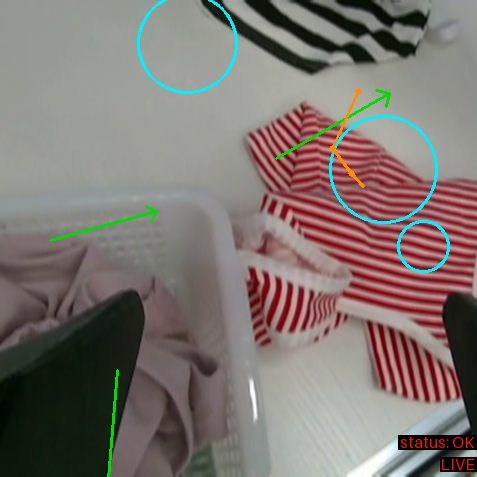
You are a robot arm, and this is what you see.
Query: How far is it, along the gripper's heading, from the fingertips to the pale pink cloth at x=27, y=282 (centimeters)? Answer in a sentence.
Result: For the fingertips to be even with the pale pink cloth at x=27, y=282, the arm must advance 11.4 cm.
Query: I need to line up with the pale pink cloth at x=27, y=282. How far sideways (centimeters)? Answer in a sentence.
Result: The side offset from the fingertips to the pale pink cloth at x=27, y=282 works out to 18.1 cm left.
